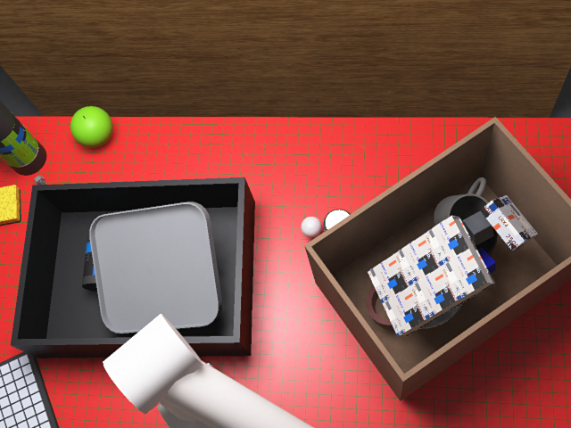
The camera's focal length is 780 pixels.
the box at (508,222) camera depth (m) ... 1.2
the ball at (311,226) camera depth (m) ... 1.4
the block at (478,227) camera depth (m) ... 1.2
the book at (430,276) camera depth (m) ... 1.2
